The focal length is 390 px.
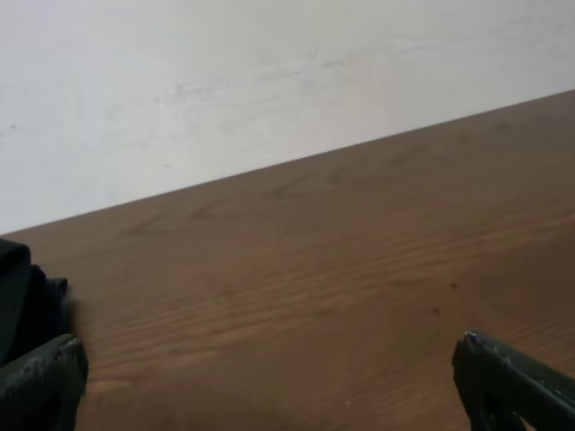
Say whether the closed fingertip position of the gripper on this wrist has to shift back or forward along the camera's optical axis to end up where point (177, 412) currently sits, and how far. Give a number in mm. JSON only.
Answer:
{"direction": "forward", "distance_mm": 179}

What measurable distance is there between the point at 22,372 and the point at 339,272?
33.6 cm

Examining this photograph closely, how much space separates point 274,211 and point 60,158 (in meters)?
0.310

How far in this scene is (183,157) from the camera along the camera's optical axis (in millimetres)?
586

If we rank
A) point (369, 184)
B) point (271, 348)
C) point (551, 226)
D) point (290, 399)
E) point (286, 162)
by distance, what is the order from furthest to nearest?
point (286, 162), point (369, 184), point (551, 226), point (271, 348), point (290, 399)

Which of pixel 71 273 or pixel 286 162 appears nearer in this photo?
pixel 71 273

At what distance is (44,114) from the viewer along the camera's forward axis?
0.498 m

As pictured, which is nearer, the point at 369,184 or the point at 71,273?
the point at 71,273

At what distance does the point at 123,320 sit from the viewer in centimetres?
36.2

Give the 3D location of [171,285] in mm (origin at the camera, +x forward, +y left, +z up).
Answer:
(401, 121, -73)

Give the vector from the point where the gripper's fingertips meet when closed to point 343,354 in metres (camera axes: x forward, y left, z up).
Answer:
(0.208, -0.048, -0.074)

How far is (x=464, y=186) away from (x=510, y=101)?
35.7 cm

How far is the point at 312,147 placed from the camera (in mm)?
651

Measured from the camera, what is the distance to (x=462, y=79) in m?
0.694

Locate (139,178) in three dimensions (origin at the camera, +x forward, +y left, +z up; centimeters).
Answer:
(57.7, 22.4, 5.5)

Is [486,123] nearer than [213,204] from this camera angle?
No

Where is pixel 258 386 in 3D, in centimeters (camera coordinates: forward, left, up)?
(28.7, 2.2, -12.7)

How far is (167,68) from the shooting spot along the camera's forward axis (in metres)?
0.527

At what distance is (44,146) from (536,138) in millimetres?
723

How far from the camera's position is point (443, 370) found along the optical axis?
28.3cm

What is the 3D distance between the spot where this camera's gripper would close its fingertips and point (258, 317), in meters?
0.260

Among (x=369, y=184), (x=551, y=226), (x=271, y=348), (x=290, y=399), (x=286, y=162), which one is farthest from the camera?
(x=286, y=162)

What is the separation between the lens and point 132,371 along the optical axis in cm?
31.0

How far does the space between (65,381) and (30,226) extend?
571mm

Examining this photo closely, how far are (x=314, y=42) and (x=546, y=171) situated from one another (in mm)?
365

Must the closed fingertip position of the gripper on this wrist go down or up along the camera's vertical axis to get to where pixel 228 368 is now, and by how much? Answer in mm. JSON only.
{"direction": "down", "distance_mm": 86}

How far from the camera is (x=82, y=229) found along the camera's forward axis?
1.735 feet
